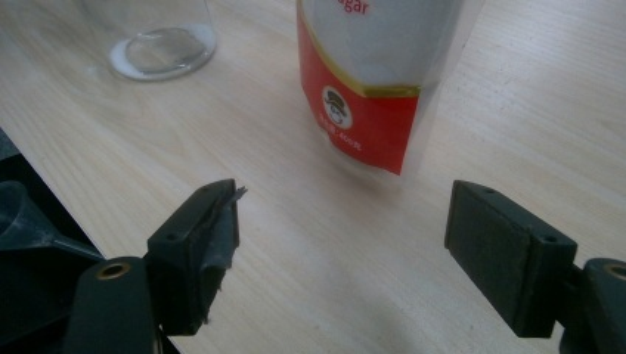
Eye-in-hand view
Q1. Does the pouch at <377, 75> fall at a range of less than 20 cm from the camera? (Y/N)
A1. Y

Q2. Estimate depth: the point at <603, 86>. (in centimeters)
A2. Approximately 22.1 cm.

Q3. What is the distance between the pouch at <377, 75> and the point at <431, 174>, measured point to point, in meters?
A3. Best guess: 0.079 m.

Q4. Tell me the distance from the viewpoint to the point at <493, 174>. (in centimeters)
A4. It's roughly 17.8 cm from the lens.

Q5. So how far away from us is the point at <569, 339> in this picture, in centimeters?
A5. Depth: 6.5 cm.

